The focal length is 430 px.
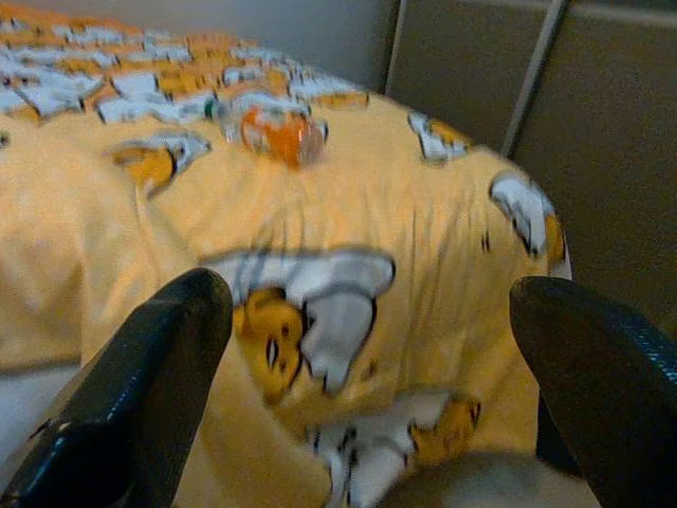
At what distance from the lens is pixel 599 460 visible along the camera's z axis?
2.96 inches

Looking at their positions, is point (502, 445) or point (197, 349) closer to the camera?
point (197, 349)

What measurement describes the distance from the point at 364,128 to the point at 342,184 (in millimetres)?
194

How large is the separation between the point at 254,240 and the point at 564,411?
1.128ft

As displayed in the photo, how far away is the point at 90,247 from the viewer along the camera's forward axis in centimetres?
30.5

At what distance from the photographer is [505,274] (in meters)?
0.563

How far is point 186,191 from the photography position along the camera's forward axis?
43.6 centimetres

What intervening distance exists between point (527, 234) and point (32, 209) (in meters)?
0.541

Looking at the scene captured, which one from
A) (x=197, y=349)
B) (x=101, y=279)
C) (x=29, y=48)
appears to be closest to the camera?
(x=197, y=349)

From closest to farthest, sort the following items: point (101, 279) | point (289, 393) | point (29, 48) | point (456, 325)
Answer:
1. point (101, 279)
2. point (289, 393)
3. point (456, 325)
4. point (29, 48)

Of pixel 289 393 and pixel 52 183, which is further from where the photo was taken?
pixel 289 393

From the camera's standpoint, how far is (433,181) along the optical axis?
0.549 m

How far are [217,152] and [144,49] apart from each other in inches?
26.09

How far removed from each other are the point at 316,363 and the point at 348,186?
0.202 m

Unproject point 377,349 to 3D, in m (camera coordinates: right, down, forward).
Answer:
(0.043, 0.106, 0.468)

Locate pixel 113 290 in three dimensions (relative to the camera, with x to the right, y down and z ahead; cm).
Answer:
(-15.6, 2.6, 30.0)

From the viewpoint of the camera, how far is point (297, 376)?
41.5 cm

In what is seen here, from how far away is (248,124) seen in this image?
0.539 meters

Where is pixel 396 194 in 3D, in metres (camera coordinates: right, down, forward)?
(0.069, -0.069, 0.510)

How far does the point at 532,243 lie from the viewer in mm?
576

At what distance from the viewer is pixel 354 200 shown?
0.483m

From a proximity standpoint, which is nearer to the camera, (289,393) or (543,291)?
(543,291)

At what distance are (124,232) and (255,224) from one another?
124mm
